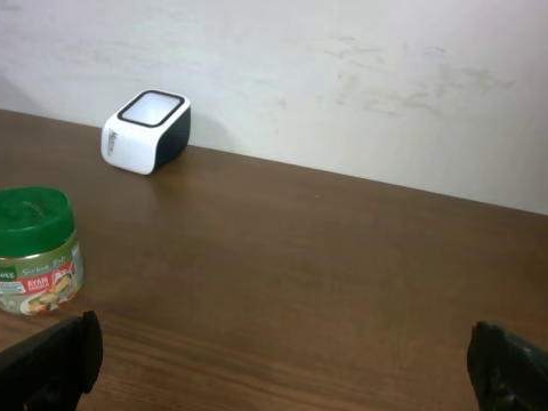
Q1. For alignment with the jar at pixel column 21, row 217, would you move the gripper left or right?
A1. left

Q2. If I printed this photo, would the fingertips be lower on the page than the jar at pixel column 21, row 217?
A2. yes

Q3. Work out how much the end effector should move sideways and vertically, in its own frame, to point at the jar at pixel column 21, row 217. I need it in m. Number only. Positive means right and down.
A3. -0.186, 0.049

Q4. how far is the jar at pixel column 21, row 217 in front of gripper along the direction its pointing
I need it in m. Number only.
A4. 0.166

